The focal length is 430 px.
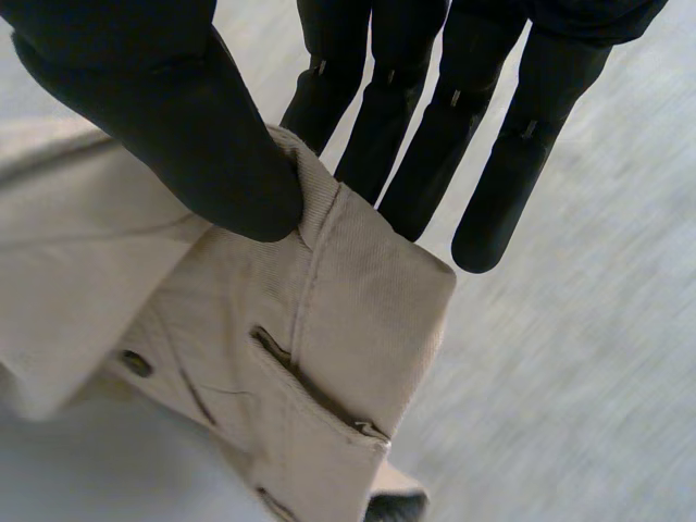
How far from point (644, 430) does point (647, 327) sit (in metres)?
0.118

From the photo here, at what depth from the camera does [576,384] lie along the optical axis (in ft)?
1.656

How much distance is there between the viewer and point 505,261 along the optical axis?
52.8 centimetres

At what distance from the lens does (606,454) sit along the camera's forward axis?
0.490 meters

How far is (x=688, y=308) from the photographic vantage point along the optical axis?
1.650ft

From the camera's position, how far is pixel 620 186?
0.527 metres

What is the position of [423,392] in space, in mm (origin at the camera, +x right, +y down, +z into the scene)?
(95, 161, 511)

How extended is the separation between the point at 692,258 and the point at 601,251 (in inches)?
4.04

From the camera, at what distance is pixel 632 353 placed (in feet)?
1.654

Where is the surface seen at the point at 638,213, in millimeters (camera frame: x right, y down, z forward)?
(362, -54, 522)

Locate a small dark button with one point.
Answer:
[136, 363]

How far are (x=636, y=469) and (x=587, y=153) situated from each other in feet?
1.237

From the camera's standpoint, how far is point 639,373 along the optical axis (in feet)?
1.641

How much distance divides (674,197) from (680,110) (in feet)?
0.357

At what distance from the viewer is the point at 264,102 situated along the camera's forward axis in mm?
606
